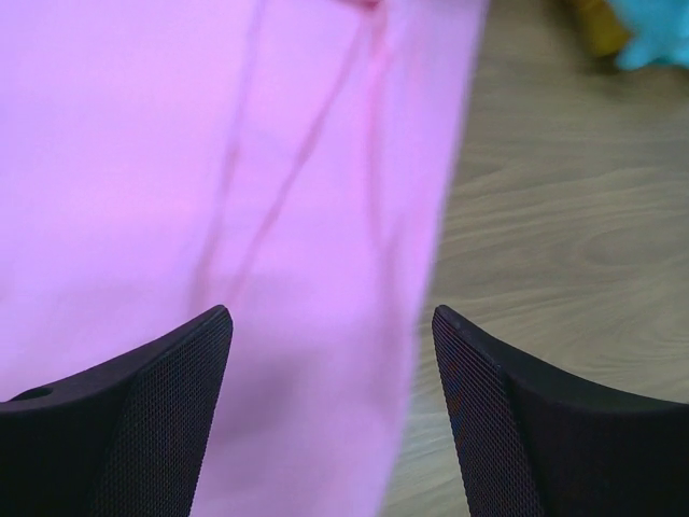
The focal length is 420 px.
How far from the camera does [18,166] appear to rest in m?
0.17

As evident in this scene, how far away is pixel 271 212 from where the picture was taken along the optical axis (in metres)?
0.21

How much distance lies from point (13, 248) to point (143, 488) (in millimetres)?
132

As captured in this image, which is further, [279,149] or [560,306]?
[560,306]

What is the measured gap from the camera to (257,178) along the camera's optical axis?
0.21m

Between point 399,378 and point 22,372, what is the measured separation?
0.549ft

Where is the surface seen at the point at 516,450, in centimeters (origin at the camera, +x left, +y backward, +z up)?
(-3.2, -7.9, -3.5)

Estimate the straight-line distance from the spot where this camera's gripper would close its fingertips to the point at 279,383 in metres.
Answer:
0.07

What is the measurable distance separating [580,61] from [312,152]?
0.26 metres

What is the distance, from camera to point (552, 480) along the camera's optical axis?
6.5 centimetres

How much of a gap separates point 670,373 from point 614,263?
96 millimetres

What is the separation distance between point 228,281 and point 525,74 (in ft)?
0.88

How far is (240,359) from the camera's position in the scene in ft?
0.63

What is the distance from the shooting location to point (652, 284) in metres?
0.33

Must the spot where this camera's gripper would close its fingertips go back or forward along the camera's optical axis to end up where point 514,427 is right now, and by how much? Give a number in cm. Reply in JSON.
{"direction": "back", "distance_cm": 7.0}

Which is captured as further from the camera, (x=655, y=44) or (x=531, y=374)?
(x=655, y=44)

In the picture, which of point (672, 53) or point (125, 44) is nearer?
point (125, 44)

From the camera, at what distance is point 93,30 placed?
0.638 ft

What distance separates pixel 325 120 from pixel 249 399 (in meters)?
0.15

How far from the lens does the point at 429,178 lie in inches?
10.03

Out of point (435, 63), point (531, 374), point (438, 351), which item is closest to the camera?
point (531, 374)

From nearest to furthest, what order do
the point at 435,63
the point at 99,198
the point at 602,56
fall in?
the point at 99,198
the point at 435,63
the point at 602,56

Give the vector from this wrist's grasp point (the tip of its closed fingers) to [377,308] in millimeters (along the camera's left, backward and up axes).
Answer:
(-22, -76, -5)

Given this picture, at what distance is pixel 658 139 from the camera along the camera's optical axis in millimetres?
369

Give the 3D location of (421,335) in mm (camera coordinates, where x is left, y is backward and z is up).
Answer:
(-42, -237, -40)

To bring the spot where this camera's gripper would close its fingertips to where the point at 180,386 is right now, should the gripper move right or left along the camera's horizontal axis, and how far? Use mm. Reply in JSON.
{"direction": "left", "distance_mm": 36}

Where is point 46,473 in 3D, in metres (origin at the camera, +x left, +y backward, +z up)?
(0.044, -0.061, -0.030)
